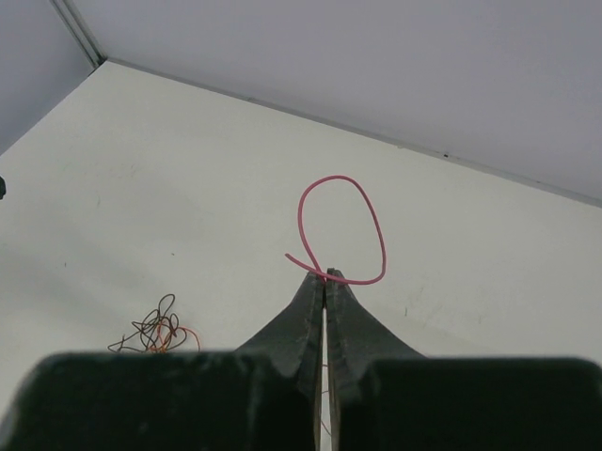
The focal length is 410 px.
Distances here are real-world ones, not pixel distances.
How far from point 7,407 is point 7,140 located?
54.3cm

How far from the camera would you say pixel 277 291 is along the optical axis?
59.5 centimetres

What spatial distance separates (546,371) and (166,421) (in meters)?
0.030

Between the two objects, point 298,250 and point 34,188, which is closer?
point 298,250

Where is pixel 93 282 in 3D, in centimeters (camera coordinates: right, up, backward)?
(-31.5, -8.7, -64.0)

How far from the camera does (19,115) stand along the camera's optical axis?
0.857 m

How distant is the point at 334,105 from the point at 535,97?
1.091 ft

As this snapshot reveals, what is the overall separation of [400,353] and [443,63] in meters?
0.589

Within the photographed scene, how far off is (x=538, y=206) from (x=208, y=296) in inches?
20.91

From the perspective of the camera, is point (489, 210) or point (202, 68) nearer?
point (489, 210)

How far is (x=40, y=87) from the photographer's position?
0.879 meters

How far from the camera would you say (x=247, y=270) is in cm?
62.0

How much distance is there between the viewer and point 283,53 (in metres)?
0.695

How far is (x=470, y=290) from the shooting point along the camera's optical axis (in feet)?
1.840

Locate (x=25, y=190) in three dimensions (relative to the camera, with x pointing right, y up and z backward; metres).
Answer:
(-0.492, 0.063, -0.759)

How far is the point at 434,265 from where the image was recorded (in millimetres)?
587

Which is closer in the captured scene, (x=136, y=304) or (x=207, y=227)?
(x=136, y=304)

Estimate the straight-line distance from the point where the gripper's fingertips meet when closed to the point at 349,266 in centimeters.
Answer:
46.1

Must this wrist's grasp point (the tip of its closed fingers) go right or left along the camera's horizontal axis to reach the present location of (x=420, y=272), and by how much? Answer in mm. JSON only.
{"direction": "right", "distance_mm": 167}

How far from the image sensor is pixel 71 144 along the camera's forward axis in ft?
2.659

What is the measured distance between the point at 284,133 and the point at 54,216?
42.2 centimetres

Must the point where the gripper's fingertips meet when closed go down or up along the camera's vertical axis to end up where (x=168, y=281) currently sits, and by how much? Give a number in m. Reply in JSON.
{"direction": "down", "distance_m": 0.065}

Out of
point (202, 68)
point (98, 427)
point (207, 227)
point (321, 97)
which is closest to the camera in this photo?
point (98, 427)

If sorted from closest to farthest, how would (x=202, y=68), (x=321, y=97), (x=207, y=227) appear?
(x=207, y=227) → (x=321, y=97) → (x=202, y=68)

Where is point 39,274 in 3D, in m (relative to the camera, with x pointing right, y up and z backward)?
(-0.406, -0.077, -0.658)

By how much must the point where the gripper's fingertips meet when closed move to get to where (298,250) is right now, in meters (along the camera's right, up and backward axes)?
(-0.012, -0.019, -0.479)

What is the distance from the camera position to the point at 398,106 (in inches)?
26.46
